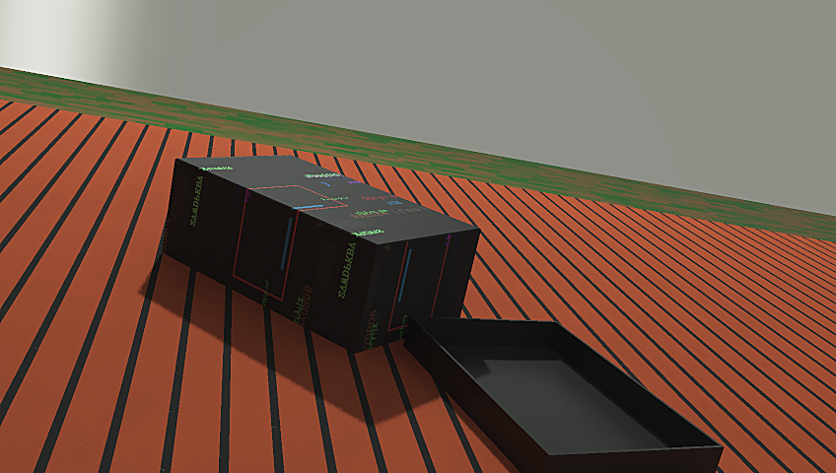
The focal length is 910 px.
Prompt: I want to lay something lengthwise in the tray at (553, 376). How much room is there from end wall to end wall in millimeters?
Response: 150 mm

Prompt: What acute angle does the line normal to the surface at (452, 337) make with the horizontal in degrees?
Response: 0°

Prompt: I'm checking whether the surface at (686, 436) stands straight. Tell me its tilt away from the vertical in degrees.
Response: 0°

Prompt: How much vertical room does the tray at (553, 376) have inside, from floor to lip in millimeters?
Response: 17 mm

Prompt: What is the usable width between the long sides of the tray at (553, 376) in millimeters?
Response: 102 mm

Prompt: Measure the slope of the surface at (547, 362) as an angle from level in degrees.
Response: 0°

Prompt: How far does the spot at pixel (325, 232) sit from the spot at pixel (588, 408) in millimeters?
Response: 176 mm

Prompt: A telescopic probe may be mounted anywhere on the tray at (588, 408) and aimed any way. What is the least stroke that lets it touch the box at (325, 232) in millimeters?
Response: 5 mm

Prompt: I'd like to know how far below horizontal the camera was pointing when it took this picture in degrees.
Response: 15°

